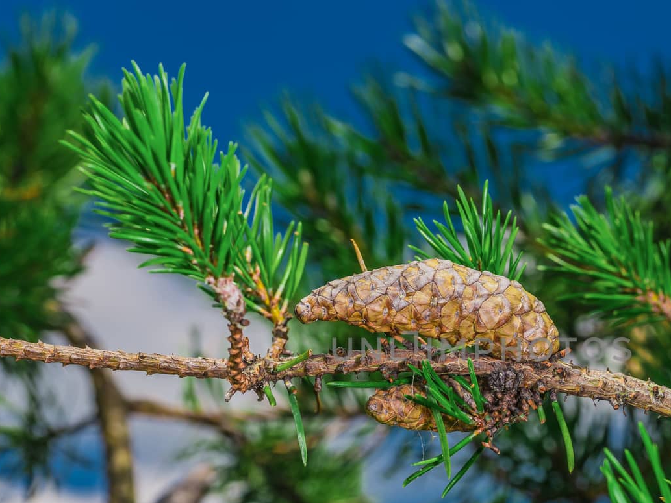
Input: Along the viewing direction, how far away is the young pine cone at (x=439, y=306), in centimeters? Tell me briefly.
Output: Roughly 20.0 centimeters from the viewpoint.
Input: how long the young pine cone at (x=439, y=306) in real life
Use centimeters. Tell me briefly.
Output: That's around 4.7 centimeters.
